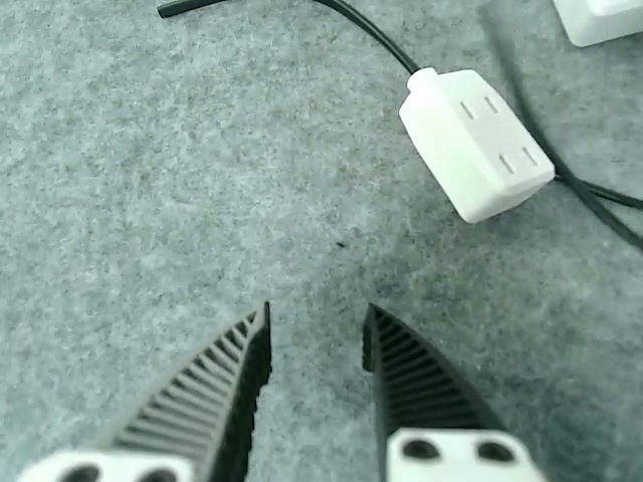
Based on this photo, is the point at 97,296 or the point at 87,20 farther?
the point at 87,20

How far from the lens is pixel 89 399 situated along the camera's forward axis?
0.164m

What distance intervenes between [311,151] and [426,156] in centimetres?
4.6

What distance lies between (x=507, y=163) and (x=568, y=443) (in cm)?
8.8

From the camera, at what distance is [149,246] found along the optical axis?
17.5cm

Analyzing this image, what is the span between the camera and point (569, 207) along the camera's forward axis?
158 mm

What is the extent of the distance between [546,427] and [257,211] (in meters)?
0.121

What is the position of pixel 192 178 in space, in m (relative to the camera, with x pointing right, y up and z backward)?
(-0.051, 0.025, -0.179)

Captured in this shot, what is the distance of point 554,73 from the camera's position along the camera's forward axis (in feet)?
0.558

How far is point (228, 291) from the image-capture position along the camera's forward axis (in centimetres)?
16.6

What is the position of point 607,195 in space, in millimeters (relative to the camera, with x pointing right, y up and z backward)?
(98, 16, -156)

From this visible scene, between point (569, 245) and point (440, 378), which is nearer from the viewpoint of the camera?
point (440, 378)

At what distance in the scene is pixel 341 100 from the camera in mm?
179

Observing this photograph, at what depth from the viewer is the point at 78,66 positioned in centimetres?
20.0

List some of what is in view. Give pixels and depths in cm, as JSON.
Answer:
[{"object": "outlet socket", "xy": [477, 141], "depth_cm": 14.1}]

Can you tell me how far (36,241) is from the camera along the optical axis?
18.2 cm

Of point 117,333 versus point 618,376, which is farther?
point 117,333

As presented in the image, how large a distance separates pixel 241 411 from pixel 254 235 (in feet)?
0.287
